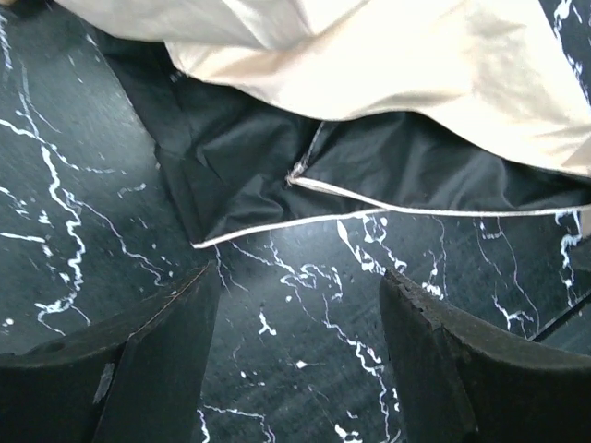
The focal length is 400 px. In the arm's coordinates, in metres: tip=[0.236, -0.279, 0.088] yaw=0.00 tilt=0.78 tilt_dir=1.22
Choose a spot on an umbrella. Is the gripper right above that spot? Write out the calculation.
Umbrella: pixel (435, 83)
Where the gripper would land: (255, 238)
Offset right in the image ~ 0.073 m
Offset up in the image ~ 0.077 m
Image right, in the arm's axes = (cos(yaw), sin(yaw)) = (cos(0.00), sin(0.00)) = (1.000, 0.000)
Image up, in the arm's axes = (-sin(yaw), cos(yaw)) = (0.000, 1.000)
Move = offset right * image right + offset up * image up = 0.073 * (1.000, 0.000) + 0.077 * (0.000, 1.000) = (0.073, 0.077) m
Goal = tip + move = (0.236, -0.279) + (0.073, 0.077) = (0.309, -0.202) m
Length of the move = sqrt(0.073**2 + 0.077**2) = 0.106 m
Lined up (within 0.02 m)? 0.106 >= 0.02, so no
